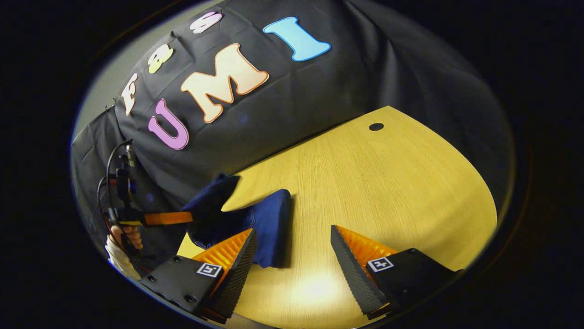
Along the camera's viewing axis, the table located at column 388, row 191 is 24.8 centimeters out.
The estimated depth of the spot at column 219, row 104 from the camera is 55.6 centimeters.
Seen from the camera, of the spot at column 274, row 248 and the spot at column 271, row 155 the further one is the spot at column 271, row 155.
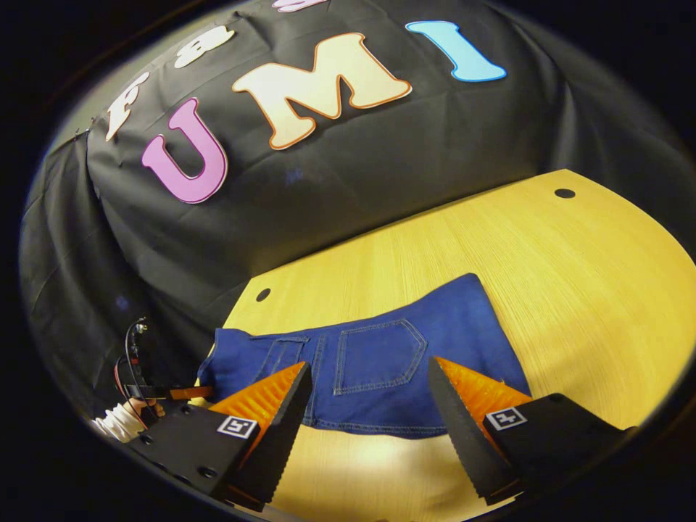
Along the camera's viewing axis, the back pocket located at column 377, row 355 is 28.2 centimeters out.
The estimated depth of the spot at column 350, row 403 from the camera is 23.7 centimeters.
Seen from the camera, of the spot at column 233, row 138 and the spot at column 438, row 320 the further one is the spot at column 233, row 138.
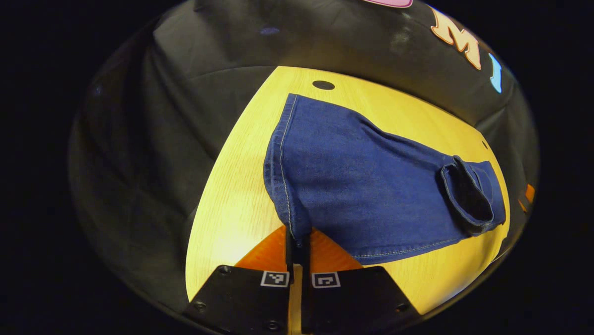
Along the camera's viewing axis, the single wooden table located at column 227, row 203 is 14.4 centimeters out.
The estimated depth of the spot at column 246, row 272 from the camera is 6.2 centimeters.
Seen from the camera, of the spot at column 334, row 155 and the spot at column 378, row 260 the further one is the spot at column 334, row 155.
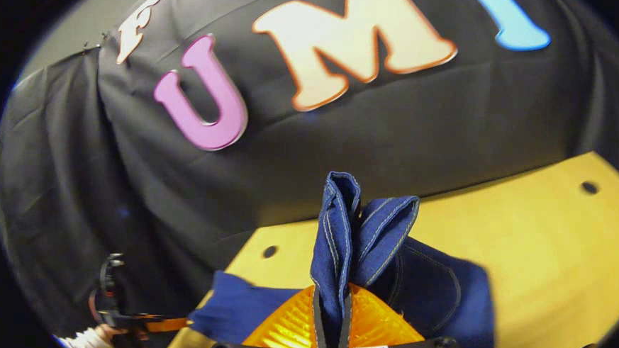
Along the camera's viewing axis, the spot at column 196, row 241 is 82.4 centimeters out.
The estimated depth of the spot at column 477, row 162 from the camera is 43.9 centimeters.
Seen from the camera, of the spot at column 447, row 103 and the spot at column 325, row 148 the further one is the spot at column 325, row 148.
